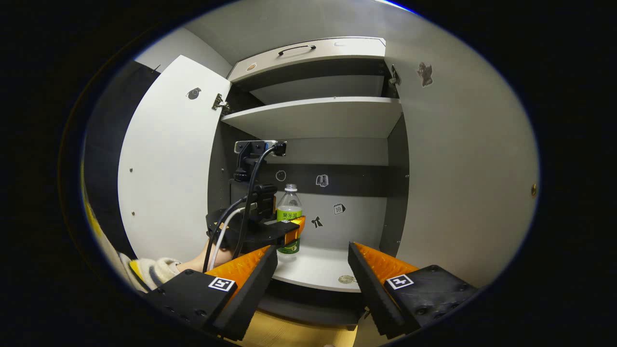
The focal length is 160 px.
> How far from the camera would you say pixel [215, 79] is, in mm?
301 mm.
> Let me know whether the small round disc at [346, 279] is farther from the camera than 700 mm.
No.
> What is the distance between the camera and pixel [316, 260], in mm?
389 mm.
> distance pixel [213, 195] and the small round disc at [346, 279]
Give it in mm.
433 mm.
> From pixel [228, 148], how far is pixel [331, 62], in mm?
414 mm.
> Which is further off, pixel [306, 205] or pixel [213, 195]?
Pixel [306, 205].
